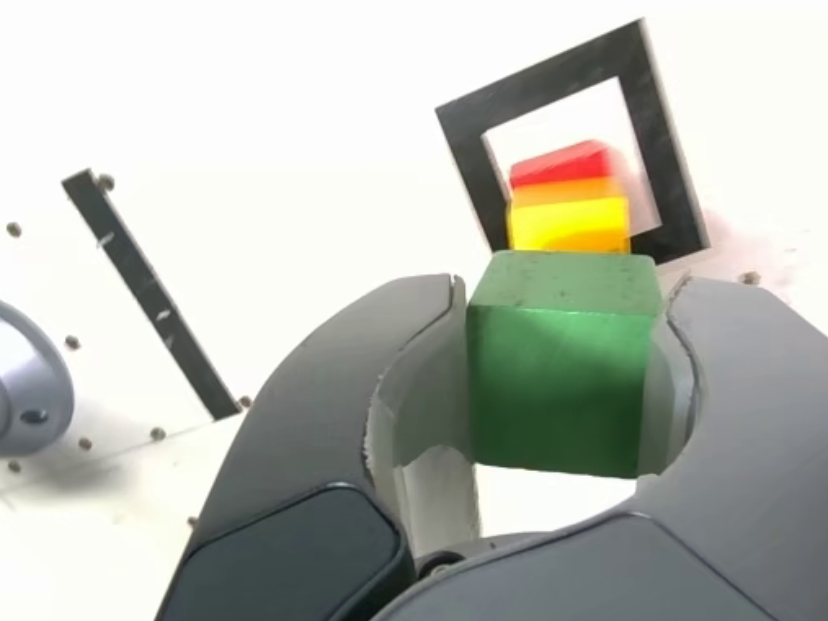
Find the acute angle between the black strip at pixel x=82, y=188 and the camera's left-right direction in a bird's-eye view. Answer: 65 deg
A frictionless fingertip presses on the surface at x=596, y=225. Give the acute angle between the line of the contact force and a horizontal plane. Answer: 78 deg
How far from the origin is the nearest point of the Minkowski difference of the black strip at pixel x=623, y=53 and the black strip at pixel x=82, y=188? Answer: 172 mm
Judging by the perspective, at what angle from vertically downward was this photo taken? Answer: 24 deg
